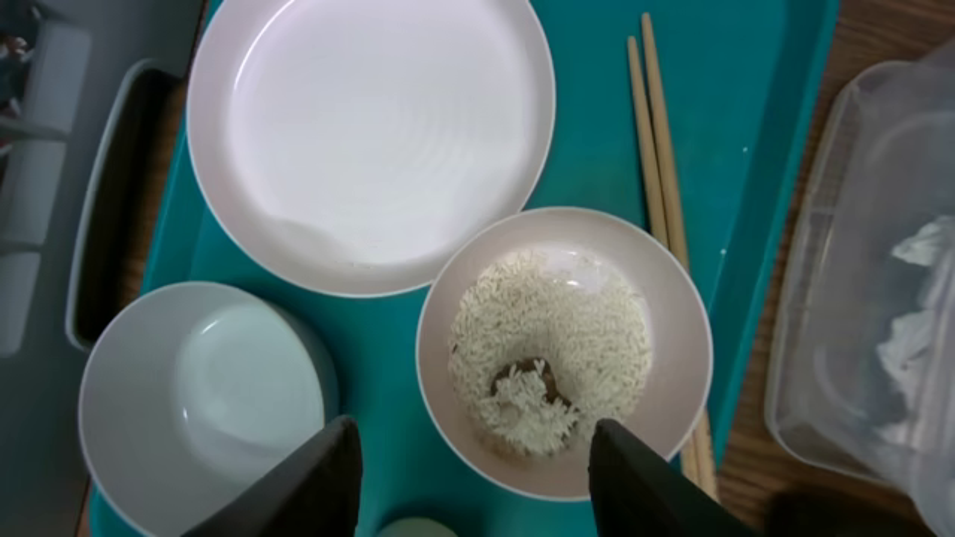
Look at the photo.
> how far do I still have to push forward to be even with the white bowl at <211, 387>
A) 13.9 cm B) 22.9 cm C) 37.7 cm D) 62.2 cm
A
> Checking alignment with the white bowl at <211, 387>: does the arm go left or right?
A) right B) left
B
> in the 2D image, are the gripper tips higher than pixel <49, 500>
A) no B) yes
B
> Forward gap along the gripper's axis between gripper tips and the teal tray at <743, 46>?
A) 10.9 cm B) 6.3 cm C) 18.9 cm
C
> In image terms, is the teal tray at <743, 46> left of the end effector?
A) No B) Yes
A
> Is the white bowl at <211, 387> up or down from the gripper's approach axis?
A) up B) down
B
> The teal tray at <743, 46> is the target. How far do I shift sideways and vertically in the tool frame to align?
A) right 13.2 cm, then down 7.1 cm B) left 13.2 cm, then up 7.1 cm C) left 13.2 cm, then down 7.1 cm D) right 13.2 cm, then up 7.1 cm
D
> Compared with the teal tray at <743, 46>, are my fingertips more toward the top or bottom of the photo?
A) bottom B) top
A
